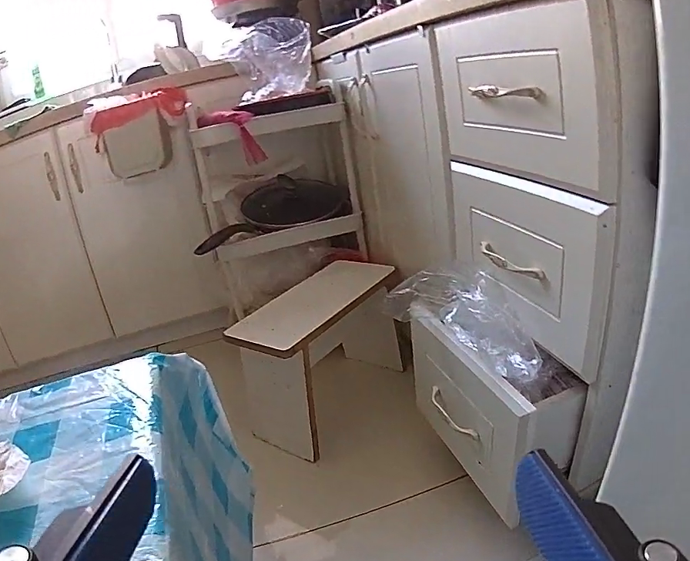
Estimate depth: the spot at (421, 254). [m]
0.914 m

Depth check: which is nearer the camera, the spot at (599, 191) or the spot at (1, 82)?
the spot at (599, 191)

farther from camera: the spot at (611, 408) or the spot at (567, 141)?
the spot at (611, 408)

